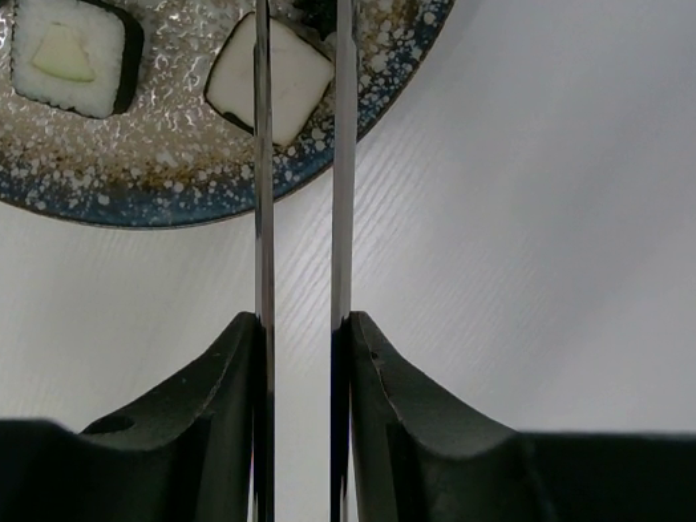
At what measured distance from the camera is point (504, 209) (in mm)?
254

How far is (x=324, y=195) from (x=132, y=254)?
0.098 m

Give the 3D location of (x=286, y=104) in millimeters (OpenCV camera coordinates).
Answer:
(-24, -60, 196)

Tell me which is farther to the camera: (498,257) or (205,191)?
(498,257)

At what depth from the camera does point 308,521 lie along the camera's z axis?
331 millimetres

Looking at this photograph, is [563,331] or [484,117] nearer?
[484,117]

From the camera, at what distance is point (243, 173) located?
0.225m

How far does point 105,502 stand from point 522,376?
284 mm

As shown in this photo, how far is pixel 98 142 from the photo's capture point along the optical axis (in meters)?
0.219

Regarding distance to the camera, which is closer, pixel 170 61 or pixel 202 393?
pixel 202 393

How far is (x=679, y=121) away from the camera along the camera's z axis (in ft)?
0.798

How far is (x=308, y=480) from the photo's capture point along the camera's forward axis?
0.316m

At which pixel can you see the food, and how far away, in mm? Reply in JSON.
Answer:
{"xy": [298, 77], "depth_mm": 194}

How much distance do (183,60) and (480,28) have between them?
4.90 inches

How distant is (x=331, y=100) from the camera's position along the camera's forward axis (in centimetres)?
21.6

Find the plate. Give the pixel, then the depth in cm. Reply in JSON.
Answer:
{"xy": [92, 201], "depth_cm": 22.1}

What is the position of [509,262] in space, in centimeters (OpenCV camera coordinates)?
(8.1, 0.1, 26.6)

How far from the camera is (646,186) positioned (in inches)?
10.04

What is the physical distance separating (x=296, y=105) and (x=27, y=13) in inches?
4.04
